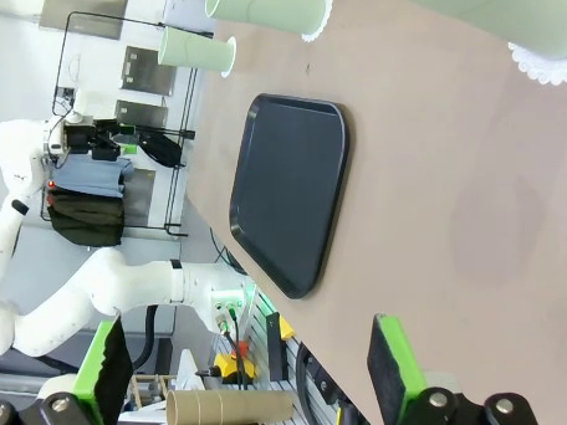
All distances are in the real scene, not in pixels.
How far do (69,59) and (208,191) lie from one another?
3466 mm

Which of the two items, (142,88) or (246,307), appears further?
(142,88)

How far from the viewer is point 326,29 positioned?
60.0 cm

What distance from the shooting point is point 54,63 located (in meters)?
3.618

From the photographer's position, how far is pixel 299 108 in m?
0.653

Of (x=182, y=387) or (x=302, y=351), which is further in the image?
(x=182, y=387)

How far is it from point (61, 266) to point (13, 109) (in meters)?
1.595

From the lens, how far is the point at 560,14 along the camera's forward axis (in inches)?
9.26

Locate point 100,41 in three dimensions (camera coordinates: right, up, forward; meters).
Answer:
(-1.681, 1.601, 3.751)

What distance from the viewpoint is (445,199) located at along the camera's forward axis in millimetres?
388

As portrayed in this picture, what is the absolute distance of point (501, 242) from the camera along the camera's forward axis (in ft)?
1.078

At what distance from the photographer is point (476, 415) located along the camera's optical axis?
9.9 cm

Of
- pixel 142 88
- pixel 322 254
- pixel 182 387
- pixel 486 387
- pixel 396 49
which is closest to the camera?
pixel 486 387

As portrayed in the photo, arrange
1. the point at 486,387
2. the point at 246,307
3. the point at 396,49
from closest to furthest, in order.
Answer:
the point at 486,387 → the point at 396,49 → the point at 246,307

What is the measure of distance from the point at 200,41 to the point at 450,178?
2.367 feet

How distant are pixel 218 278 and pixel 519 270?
0.860 metres

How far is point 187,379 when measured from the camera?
1.333 meters

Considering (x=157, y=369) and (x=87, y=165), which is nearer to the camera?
(x=87, y=165)

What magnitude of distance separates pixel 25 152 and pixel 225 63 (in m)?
0.490

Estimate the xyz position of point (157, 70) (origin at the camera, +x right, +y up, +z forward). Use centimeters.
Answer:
(-119.1, 136.8, 405.5)

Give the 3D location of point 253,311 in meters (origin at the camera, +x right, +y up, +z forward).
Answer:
(-0.071, -0.238, 1.069)

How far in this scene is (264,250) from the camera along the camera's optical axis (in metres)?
0.723

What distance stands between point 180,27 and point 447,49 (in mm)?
3994
